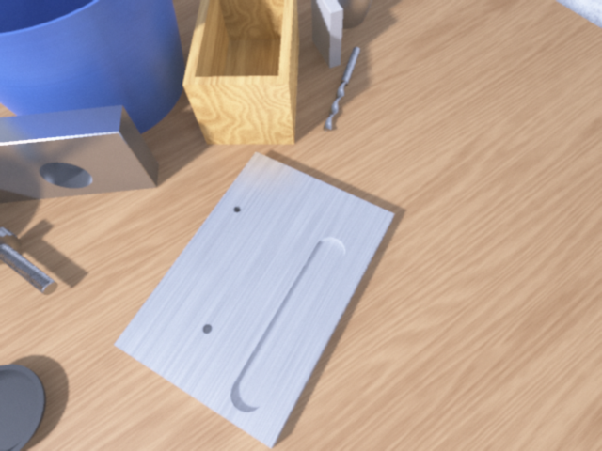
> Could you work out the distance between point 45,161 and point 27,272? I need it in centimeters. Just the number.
7.0
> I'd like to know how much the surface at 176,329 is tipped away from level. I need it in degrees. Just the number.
0
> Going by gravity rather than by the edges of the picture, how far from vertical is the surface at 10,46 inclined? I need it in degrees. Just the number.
2
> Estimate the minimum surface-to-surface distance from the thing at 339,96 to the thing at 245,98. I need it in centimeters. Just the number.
2.1
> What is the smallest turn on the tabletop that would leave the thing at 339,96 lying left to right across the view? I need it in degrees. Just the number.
72
